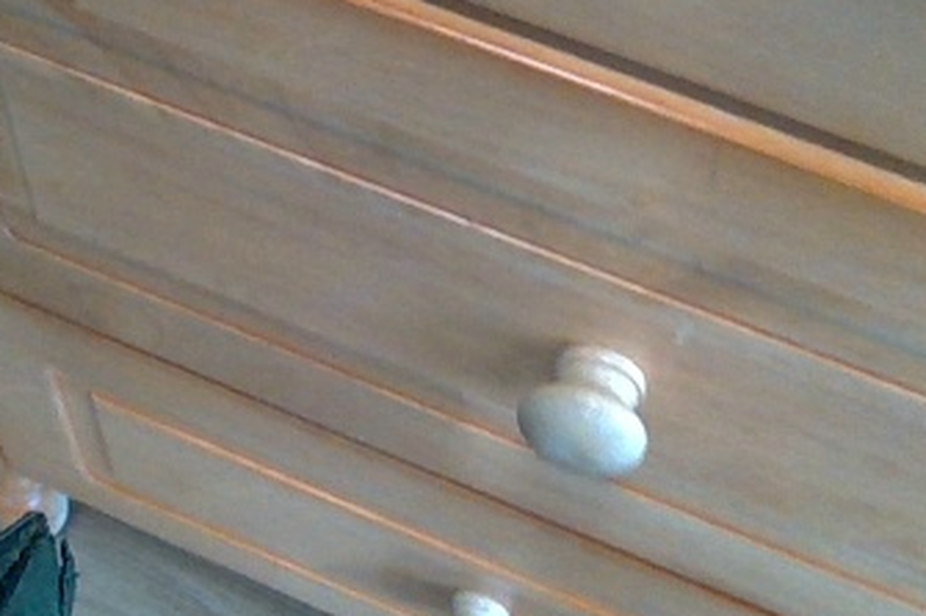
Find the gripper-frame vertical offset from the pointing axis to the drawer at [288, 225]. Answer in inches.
It's 1.1 inches down.
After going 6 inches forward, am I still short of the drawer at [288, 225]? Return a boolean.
false
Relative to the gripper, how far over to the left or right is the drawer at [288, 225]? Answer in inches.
Maybe 1.2 inches left.
